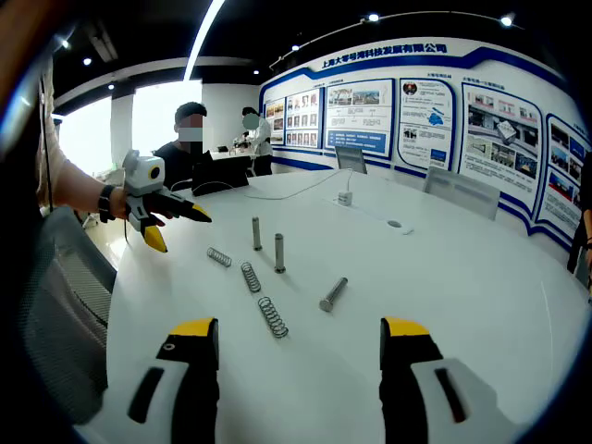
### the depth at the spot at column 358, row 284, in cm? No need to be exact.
Roughly 26 centimetres from the viewpoint.

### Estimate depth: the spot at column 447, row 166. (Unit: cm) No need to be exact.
The spot at column 447, row 166 sits about 148 centimetres away.

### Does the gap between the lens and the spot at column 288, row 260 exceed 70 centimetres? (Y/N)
N

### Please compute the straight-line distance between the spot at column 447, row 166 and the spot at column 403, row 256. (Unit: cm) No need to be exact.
Estimated: 187 centimetres.

